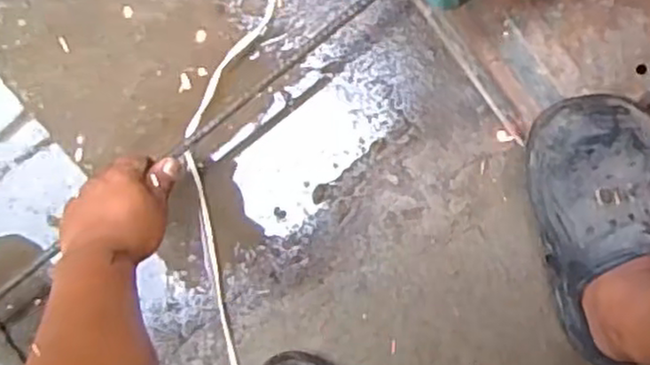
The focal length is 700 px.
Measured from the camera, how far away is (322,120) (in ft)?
2.424

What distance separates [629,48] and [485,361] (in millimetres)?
340

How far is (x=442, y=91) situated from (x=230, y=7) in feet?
0.774

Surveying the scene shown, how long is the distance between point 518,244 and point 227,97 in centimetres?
33.7

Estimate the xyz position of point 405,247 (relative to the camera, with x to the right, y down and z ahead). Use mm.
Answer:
(86, 69, 723)

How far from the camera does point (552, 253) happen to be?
65.7 cm

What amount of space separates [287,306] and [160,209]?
0.622 ft

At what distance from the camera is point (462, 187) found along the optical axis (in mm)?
715

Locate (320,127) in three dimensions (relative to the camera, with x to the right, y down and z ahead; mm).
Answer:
(-2, -56, 739)

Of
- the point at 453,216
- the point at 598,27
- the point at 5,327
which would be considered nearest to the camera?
the point at 598,27

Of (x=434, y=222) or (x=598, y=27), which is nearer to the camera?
(x=598, y=27)

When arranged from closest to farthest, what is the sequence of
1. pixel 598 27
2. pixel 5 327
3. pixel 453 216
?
pixel 598 27
pixel 453 216
pixel 5 327

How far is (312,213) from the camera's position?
742 millimetres

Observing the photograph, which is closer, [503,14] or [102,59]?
[503,14]

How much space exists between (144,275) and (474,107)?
1.277 ft

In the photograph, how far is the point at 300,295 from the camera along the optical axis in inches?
29.30

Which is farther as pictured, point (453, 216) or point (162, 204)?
point (453, 216)

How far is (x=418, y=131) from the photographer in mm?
727

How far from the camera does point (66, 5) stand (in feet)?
2.572

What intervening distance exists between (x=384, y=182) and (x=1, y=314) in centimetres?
44.9

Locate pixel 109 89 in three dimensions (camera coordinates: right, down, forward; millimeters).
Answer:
(-222, -94, 763)

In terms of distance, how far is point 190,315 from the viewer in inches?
30.23

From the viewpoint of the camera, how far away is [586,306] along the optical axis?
24.87 inches
